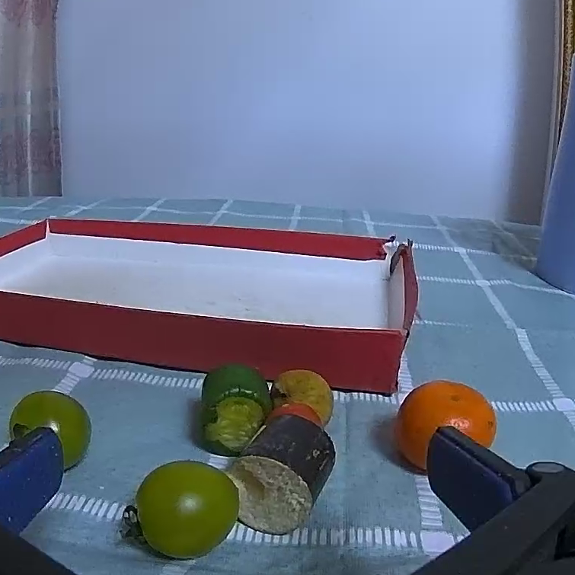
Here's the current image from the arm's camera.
Question: Hey, quick question: would the green tomato at 189,509 be too wide for the gripper if the fingers open to 0.01m? (Y/N)
Answer: Y

Question: The green tomato at 189,509 remains still. In the picture, must the cut green fruit at 234,416 travel down or up to get to it?
Answer: down

Question: which direction does the green tomato at 189,509 have to move sideways to be centered in the pic?
Answer: right

